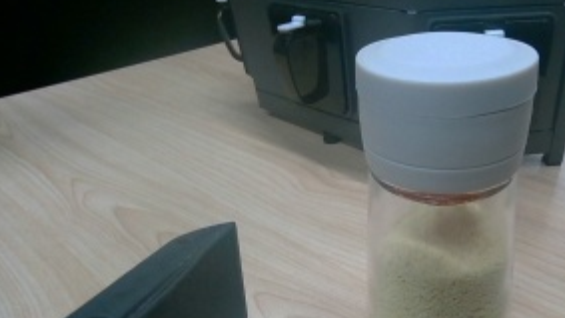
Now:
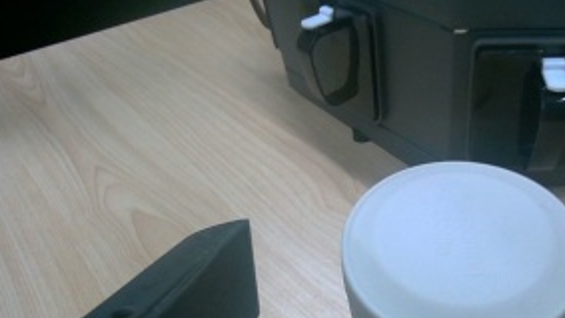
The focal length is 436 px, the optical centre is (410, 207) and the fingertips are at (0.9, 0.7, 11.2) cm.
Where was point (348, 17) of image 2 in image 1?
[317, 24]
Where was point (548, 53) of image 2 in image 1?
[487, 26]
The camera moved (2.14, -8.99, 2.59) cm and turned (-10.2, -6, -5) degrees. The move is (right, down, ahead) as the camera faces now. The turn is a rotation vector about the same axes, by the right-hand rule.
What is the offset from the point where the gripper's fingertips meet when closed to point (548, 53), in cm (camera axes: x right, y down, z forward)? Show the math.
Match in image 1: (487, 26)
Lens distortion: small
Corrected for the turn = (487, 26) rotated by (10.2, 6, 5) degrees = (567, -69)
Shift in y = -69 - 53 = -122 px
Pixels from centre = -69 - 207 = -276 px
Depth = (focal length · move down - pixels from centre · move ahead) / shift = (436 · (-8.99) - (-276) · 2.59) / (-122) = (-3919.64 - (-714.84)) / (-122) = -3204.8 / (-122) = 26.3 cm
Right of the camera = (x - centre x) · depth / focal length = (548 - 410) · 26.3 / 436 = 8.3 cm
Down from the camera = (y - centre y) · depth / focal length = (53 - 207) · 26.3 / 436 = -9.3 cm
Offset = (right, down, depth) - fingertips = (8.3, -9.3, 26.3) - (0.9, 0.7, 11.2) = (7.4, -10.0, 15.1) cm
Between the fingers? no
